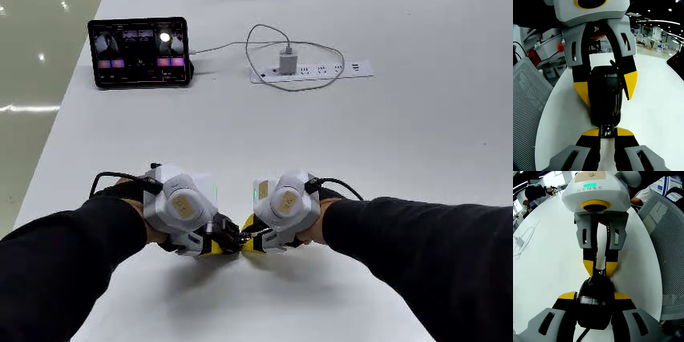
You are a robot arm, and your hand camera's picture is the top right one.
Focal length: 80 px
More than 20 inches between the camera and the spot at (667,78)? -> no
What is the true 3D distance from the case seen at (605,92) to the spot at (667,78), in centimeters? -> about 28.0 centimeters
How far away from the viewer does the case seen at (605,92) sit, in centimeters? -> about 9.4 centimeters
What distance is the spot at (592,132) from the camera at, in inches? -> about 3.3 inches
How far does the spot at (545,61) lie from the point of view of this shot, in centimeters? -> about 95.1 centimeters
